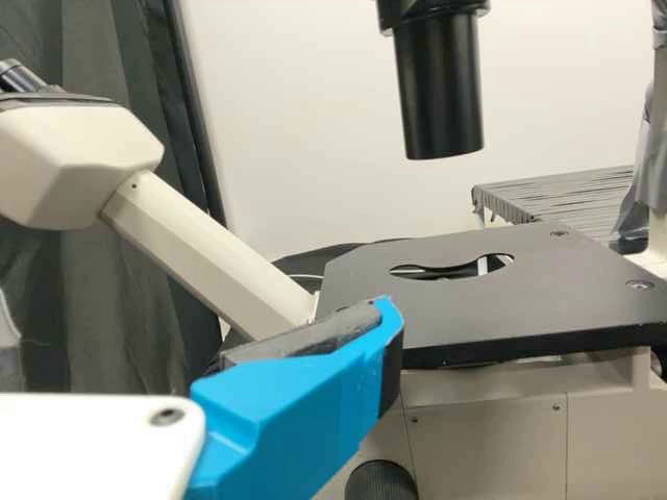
1. Now determine: the stage located at column 490, row 292 or point column 105, row 277, which is farther from the camera? Tell me briefly.
It would be point column 105, row 277.
2. Which of these is closer to the viewer: point column 523, row 347 or point column 602, row 385? Tell me briefly.
Closer: point column 523, row 347
3. Find the distance between point column 565, row 47 and the camera. Use m. Tell me briefly.
It's 0.819 metres away.
4. how far the stage located at column 490, row 292 from point column 206, row 64
Use m. Tell me briefly.
That's roughly 0.828 metres.
5. How far away from the viewer does point column 226, row 116 sit in m? Tell me briefly.
0.927 metres, roughly.
6. Depth of point column 206, row 64 from the viewer in m? Tell me briefly.
Point column 206, row 64 sits about 0.906 metres away.
7. Say the depth of point column 514, row 138. Use m. Tell me briefly.
The depth is 0.867 metres.
8. Work out how far point column 523, row 347 is from point column 565, row 47. Use m. Tell me briefly.
My estimate is 0.799 metres.
